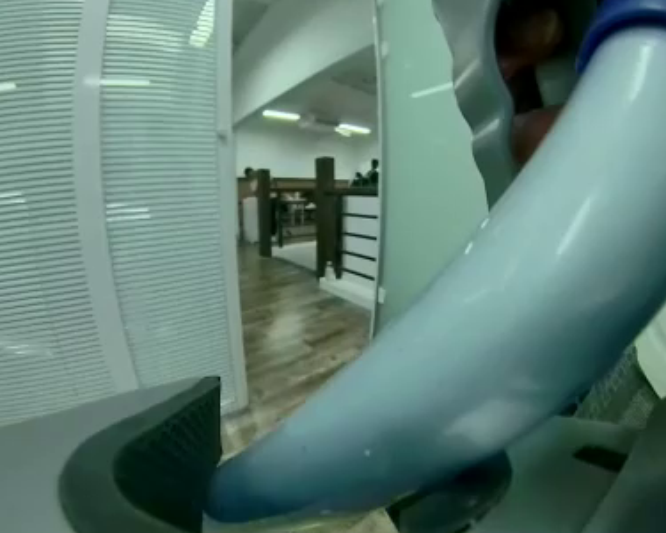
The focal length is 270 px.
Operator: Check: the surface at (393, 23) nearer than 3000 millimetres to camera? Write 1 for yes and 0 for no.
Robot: 1
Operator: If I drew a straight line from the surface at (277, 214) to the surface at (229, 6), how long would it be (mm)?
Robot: About 3436 millimetres.
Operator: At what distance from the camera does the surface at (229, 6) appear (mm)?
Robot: Roughly 742 millimetres from the viewpoint.
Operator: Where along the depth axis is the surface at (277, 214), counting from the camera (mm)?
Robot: It's roughly 4136 millimetres from the lens.
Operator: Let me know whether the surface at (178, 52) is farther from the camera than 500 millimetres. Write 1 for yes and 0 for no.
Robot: 1
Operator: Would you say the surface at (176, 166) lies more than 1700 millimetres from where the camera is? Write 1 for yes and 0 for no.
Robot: 0
